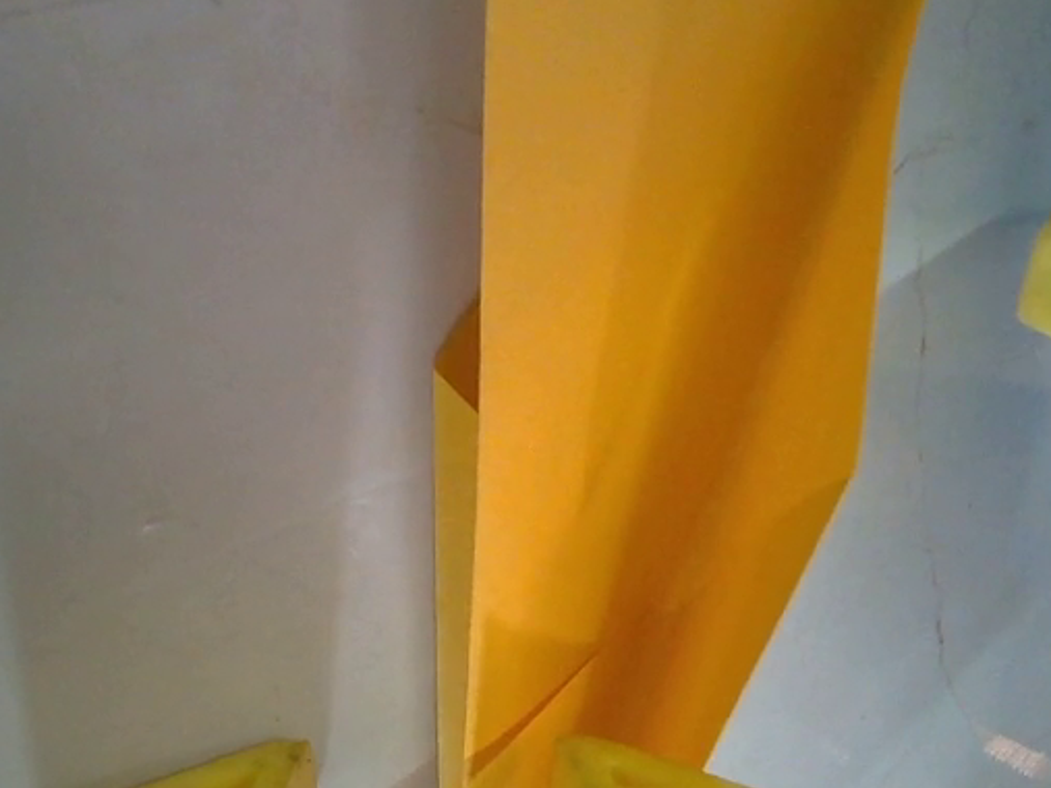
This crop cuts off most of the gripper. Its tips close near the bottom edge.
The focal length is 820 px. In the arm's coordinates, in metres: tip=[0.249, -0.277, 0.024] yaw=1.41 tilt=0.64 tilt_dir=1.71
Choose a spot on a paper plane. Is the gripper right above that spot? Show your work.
Paper plane: pixel (668, 332)
Where the gripper would land: (392, 743)
Offset right in the image ≈ 0.042 m
Offset up in the image ≈ 0.047 m
Image right, in the arm's axes = (cos(yaw), sin(yaw)) = (cos(1.41), sin(1.41)) = (0.160, 0.987)
Image up, in the arm's axes = (-sin(yaw), cos(yaw)) = (-0.987, 0.160)
Move = offset right × image right + offset up × image up = 0.042 × (0.160, 0.987) + 0.047 × (-0.987, 0.160) = (-0.040, 0.049) m
New position = tip + move = (0.249, -0.277) + (-0.040, 0.049) = (0.209, -0.228) m
Length of the move = √((-0.040)² + 0.049²) = 0.063 m
Lined up (within 0.02 m)? 0.063 ≥ 0.02, so no
